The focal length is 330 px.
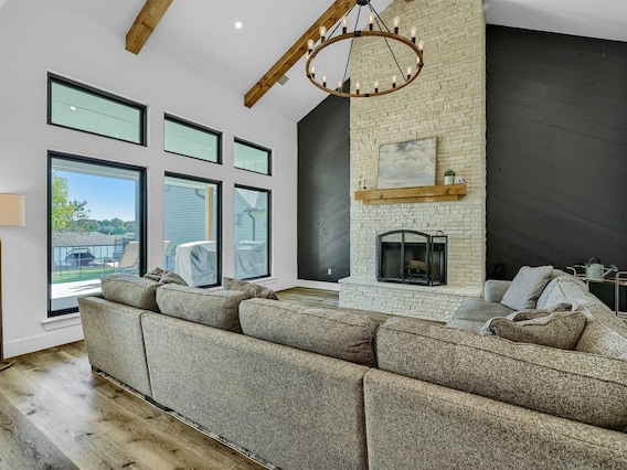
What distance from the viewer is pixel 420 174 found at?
201 inches

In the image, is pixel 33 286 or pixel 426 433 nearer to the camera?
pixel 426 433

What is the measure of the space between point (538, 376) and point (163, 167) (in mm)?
4794

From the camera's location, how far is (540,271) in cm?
296

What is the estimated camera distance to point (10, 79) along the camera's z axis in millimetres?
3294

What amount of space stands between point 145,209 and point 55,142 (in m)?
1.19

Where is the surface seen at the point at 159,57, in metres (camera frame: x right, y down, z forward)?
(-2.06, -2.38, 4.57)

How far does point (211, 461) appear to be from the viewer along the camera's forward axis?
1.78 metres

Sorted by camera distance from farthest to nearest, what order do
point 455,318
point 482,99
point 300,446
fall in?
point 482,99
point 455,318
point 300,446

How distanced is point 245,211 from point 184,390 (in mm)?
4387

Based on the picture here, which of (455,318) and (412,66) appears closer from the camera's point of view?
(455,318)

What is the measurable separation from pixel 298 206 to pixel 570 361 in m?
6.36

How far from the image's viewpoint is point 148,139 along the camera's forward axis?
4.48m

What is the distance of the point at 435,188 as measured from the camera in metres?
4.85

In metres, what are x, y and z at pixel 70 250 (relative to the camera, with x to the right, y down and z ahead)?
(-2.75, 0.18, 3.90)

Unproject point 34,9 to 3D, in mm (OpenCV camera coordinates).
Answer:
(-2766, -2248, 3436)

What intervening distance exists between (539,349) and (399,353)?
1.57 ft

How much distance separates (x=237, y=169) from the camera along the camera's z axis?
585 centimetres

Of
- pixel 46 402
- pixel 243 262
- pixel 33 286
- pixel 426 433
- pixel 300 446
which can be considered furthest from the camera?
pixel 243 262

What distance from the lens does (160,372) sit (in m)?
2.15

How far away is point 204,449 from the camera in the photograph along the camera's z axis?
187 centimetres

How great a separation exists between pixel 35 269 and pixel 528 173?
625cm
